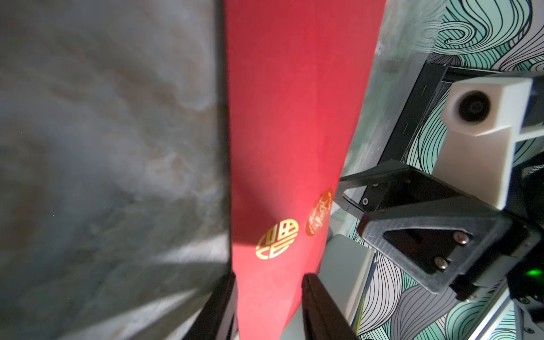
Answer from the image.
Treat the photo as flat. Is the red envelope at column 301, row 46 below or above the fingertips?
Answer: above
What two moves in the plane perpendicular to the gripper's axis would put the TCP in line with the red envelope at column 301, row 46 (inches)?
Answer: 0.4 in right and 3.7 in up
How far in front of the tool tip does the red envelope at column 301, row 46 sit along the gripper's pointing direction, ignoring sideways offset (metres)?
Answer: ~0.009 m
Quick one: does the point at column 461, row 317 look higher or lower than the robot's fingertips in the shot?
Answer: lower
